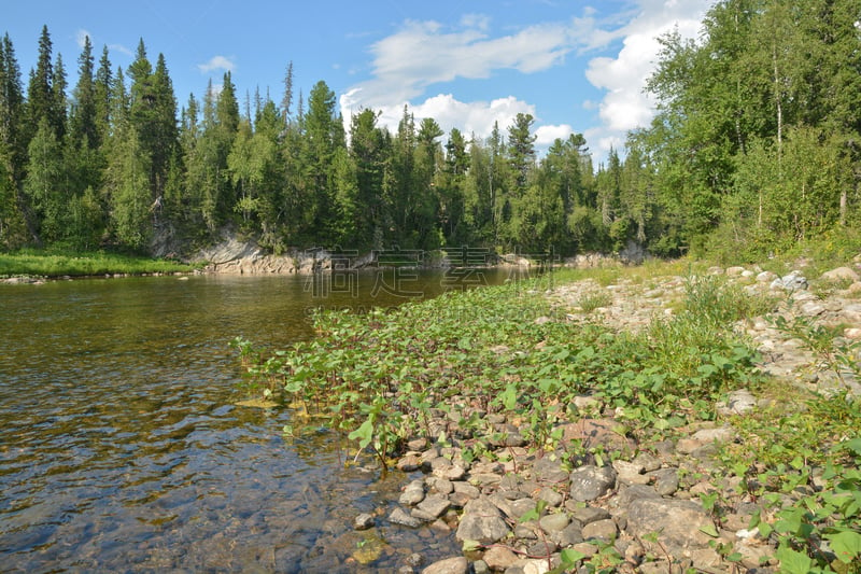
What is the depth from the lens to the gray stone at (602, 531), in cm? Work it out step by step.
Edges: (581, 530), (618, 530)
Physical span across the line of sight ≈ 36.2 cm
Span in pixels = 618 − 581 = 37 px
Focal length ≈ 460 px
Depth = focal length × physical span / span in pixels = 460 × 36.2 / 37 = 450.1 cm
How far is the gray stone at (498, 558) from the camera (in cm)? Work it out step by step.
Edges: (482, 558), (518, 558)
Physical span across the line of sight ≈ 35.5 cm
Span in pixels = 518 − 482 = 36 px
Depth = focal length × physical span / span in pixels = 460 × 35.5 / 36 = 453.6 cm
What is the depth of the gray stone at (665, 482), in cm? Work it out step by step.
Edges: (666, 469), (666, 496)
Physical span across the line of sight ≈ 29.7 cm
Span in pixels = 496 − 469 = 27 px
Depth = focal length × physical span / span in pixels = 460 × 29.7 / 27 = 506.0 cm
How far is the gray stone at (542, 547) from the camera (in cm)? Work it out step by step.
Edges: (526, 549), (557, 548)
Physical span across the line of sight ≈ 30.4 cm
Span in pixels = √((557 − 526)² + (549 − 548)²) = 31 px
Depth = focal length × physical span / span in pixels = 460 × 30.4 / 31 = 451.1 cm
